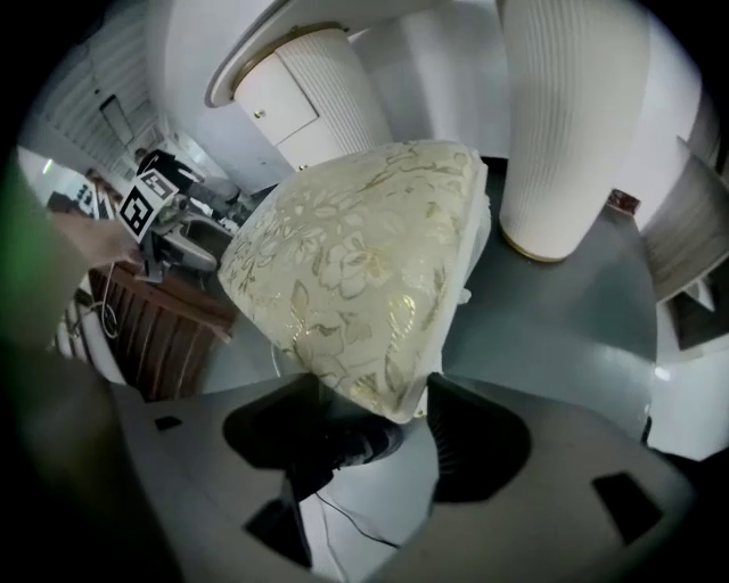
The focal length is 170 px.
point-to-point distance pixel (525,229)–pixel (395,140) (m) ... 0.785
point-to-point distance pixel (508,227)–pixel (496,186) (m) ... 0.299
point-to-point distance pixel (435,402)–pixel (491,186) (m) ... 0.859
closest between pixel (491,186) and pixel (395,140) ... pixel (491,186)
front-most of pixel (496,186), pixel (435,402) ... pixel (435,402)
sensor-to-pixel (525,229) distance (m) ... 0.364
